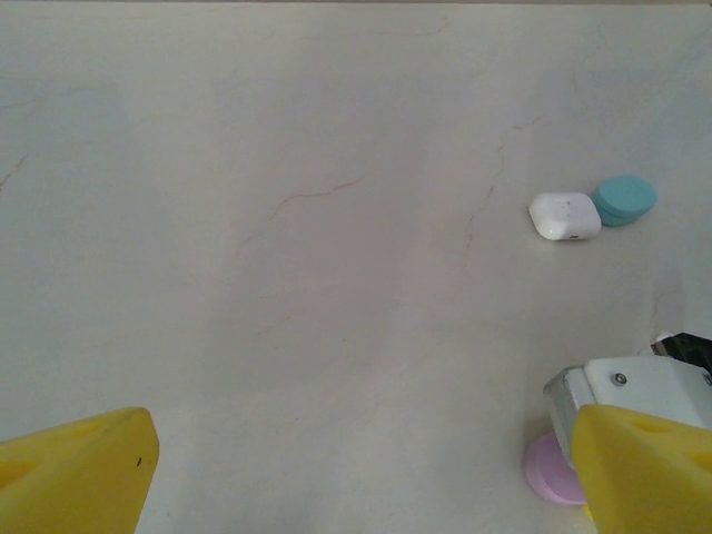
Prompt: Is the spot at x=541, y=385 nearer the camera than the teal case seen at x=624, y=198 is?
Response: yes

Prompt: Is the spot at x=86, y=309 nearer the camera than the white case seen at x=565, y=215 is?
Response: yes

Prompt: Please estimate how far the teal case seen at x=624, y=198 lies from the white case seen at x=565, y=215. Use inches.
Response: roughly 2.6 inches

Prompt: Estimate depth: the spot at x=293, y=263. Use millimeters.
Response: 332 millimeters or so.

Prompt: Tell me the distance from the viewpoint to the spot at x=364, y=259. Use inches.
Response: About 13.5 inches.

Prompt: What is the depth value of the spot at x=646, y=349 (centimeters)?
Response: I'd estimate 33.5 centimeters.

